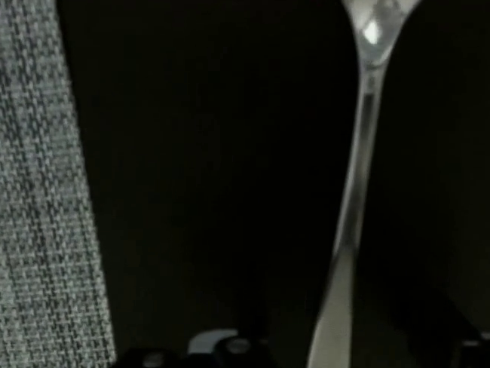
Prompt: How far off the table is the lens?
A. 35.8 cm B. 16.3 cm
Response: B

